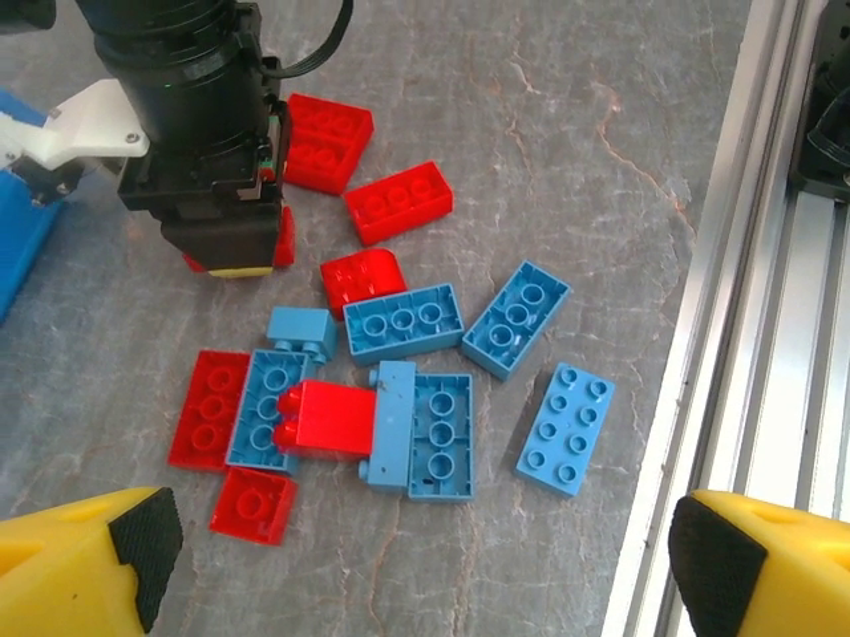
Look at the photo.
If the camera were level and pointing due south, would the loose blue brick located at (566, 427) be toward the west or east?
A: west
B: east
A: west
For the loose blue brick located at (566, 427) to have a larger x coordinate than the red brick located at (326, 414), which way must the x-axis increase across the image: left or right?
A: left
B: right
B: right
